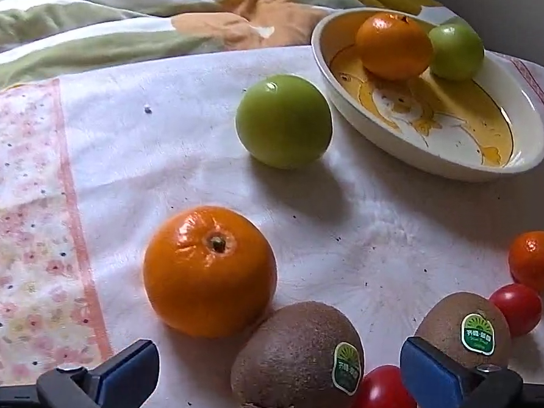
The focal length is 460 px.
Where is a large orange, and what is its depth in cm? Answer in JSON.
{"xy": [208, 271], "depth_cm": 18.0}
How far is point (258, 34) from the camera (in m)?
0.670
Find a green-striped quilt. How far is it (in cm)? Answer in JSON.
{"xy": [43, 2], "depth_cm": 61.2}
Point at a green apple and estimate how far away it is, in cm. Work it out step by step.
Pixel: (284, 121)
Edge pixels: (263, 80), (306, 166)
Span in the image = √((306 - 263)² + (166 - 80)²) = 96 px
True span ≈ 5.6 cm
Distance = focal length · true span / span in the image = 460 · 5.6 / 96 = 26.8 cm
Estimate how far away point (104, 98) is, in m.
0.282
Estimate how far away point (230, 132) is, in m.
0.286
